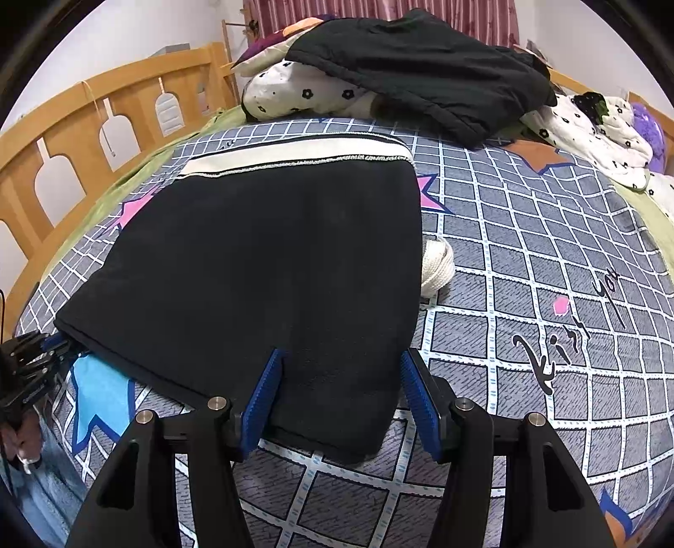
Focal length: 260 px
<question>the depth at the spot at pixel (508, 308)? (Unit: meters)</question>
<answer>around 0.158 meters</answer>
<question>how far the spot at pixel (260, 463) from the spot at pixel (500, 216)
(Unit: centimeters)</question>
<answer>around 29.5 centimeters</answer>
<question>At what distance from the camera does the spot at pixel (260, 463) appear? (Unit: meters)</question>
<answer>around 0.108 meters</answer>
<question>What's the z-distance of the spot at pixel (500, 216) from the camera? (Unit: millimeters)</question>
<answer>around 230 millimeters</answer>
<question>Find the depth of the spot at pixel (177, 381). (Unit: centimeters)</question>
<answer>around 11.5 centimeters</answer>
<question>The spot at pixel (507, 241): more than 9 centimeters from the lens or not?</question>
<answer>yes</answer>
